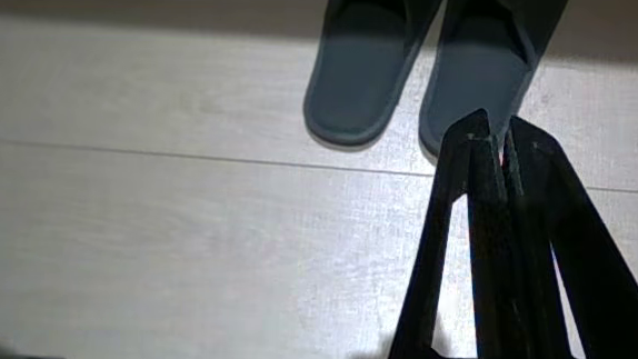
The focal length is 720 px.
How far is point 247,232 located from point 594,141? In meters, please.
0.325 meters.
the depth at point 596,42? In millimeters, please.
646 millimeters.
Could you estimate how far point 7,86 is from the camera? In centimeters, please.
72.1 centimeters.
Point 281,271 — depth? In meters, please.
0.646 meters.
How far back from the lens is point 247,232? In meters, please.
0.658 meters.
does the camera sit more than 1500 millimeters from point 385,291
No.
